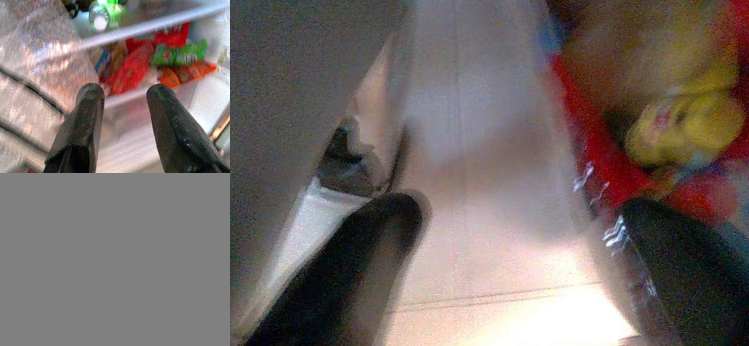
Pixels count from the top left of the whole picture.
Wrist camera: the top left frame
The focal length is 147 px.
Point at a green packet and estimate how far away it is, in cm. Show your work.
Position in the image: (177, 56)
Endpoints: (150, 58), (205, 51)
Size in the image = sqrt((205 - 150)^2 + (58 - 51)^2) = 55 px
Physical size ≈ 18.4 cm
Distance from the camera = focal length * physical size / size in the image = 147 * 18.4 / 55 = 49.2 cm
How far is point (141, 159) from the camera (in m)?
0.629
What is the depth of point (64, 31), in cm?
24.7
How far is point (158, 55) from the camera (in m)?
0.491
